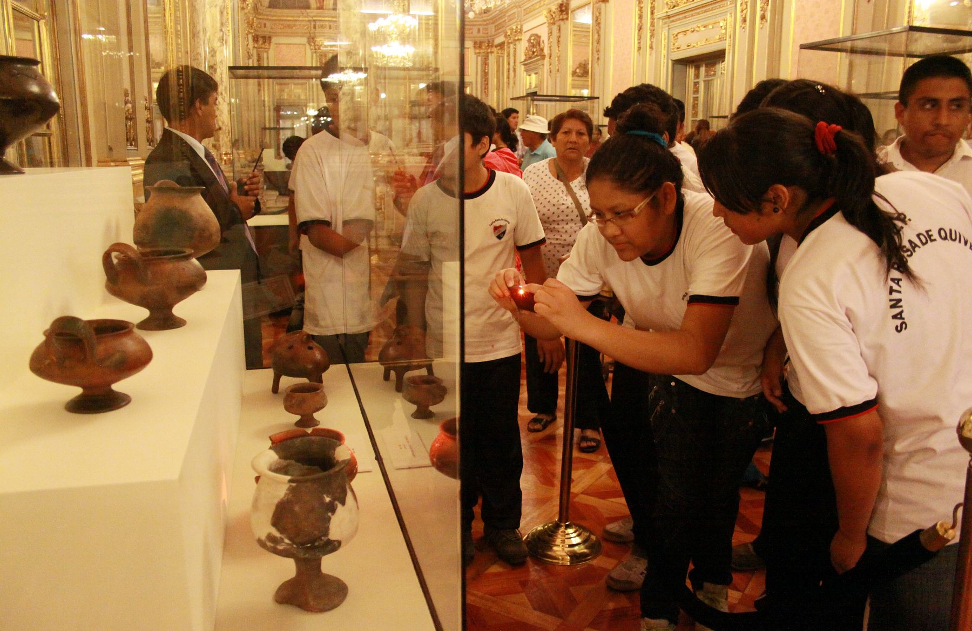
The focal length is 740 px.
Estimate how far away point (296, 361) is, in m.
2.645
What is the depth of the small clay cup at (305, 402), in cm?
239.1
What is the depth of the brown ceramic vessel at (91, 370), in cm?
124.9
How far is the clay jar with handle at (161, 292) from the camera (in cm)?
187.3
